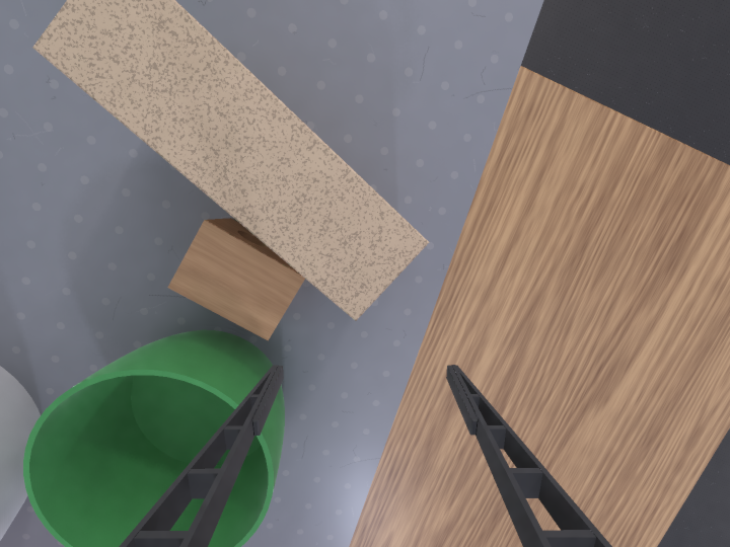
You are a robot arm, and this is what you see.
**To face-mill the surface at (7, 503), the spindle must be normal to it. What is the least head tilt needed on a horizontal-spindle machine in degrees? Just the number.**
14

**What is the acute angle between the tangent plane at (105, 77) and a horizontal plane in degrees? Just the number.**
0

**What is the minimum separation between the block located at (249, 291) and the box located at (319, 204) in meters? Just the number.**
0.009

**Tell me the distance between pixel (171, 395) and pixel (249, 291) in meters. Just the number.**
0.121

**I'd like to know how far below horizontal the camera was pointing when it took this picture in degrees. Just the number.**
79

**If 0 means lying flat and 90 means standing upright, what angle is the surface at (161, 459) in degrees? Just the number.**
76

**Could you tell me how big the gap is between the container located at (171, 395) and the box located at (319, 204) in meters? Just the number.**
0.077

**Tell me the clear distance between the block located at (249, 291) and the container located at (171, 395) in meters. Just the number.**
0.021

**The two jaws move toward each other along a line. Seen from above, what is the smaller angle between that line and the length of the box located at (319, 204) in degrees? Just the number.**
43

